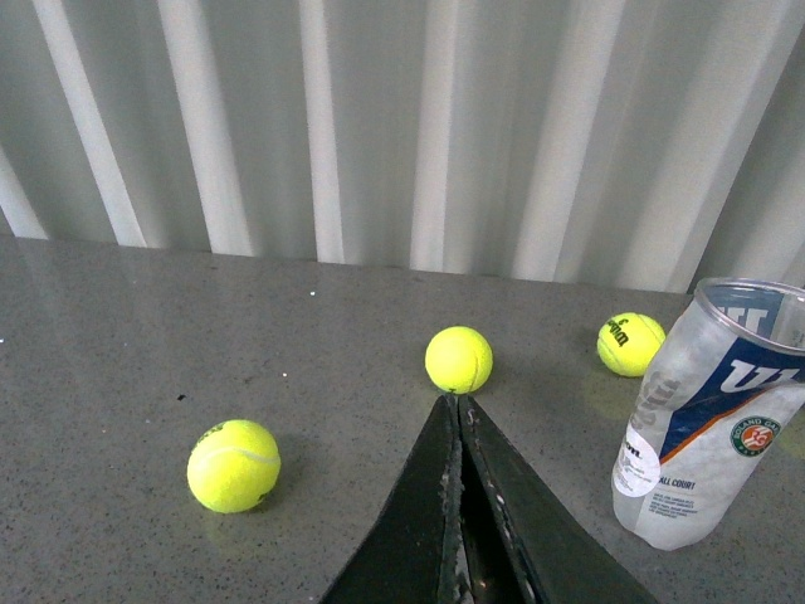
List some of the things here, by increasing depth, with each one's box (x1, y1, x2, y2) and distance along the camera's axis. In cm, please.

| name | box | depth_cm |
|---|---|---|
| clear plastic tennis ball can | [611, 279, 805, 550] | 28.7 |
| yellow tennis ball | [187, 419, 280, 513] | 35.7 |
| yellow tennis ball | [425, 326, 493, 394] | 47.9 |
| yellow tennis ball | [597, 312, 665, 378] | 52.1 |

